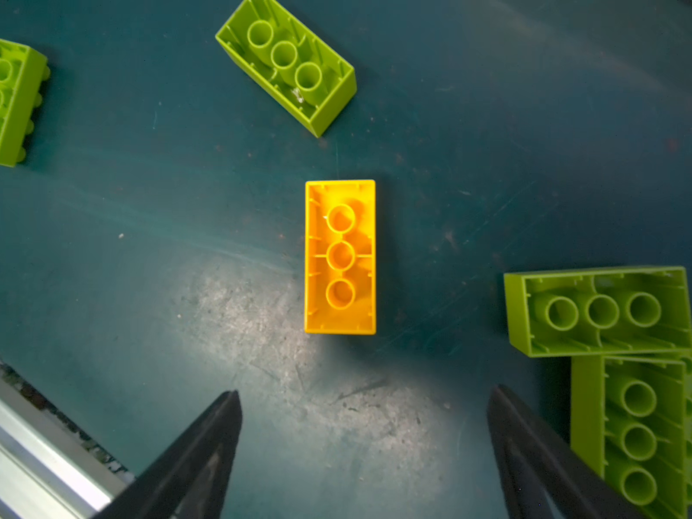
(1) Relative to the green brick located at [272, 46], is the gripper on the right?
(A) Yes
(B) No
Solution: (A) Yes
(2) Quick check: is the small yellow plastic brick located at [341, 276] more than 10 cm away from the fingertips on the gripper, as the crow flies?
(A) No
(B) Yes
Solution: (A) No
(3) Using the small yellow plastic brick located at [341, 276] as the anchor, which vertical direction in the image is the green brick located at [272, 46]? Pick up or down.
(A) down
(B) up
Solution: (B) up
